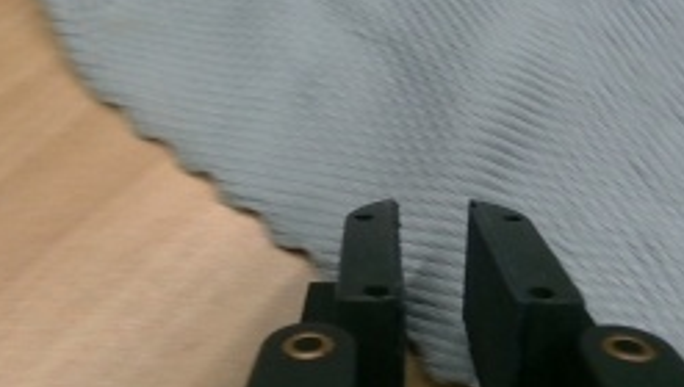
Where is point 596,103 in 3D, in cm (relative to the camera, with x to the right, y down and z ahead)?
(5.7, -2.0, 13.1)

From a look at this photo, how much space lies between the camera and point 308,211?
0.111m

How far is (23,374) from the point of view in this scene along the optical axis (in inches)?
4.55

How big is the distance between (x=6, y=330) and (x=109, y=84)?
60mm

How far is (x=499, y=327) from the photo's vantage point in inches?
3.02

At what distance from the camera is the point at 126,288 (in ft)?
0.407

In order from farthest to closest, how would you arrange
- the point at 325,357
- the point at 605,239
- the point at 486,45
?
the point at 486,45
the point at 605,239
the point at 325,357

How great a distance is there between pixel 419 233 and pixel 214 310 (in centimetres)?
4.5

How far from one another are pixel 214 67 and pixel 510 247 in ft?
0.296

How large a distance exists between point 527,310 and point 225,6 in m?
0.114

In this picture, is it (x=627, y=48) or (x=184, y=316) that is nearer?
(x=184, y=316)

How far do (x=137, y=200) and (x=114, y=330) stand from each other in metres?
0.029

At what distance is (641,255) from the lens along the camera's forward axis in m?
0.106

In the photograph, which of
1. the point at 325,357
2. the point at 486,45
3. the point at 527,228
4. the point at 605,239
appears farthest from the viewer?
the point at 486,45

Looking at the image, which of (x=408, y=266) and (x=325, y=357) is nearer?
(x=325, y=357)

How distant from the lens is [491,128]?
12.0 cm

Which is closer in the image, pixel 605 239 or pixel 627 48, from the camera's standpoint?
pixel 605 239

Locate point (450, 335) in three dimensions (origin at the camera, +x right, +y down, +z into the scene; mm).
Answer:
(19, 25, 104)

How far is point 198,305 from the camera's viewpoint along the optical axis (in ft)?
0.402

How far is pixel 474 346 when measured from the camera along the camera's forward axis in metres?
0.089

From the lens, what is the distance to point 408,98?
12.6cm

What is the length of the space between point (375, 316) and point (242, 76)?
0.279 feet

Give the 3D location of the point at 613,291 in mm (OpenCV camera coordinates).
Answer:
(48, 17, 103)
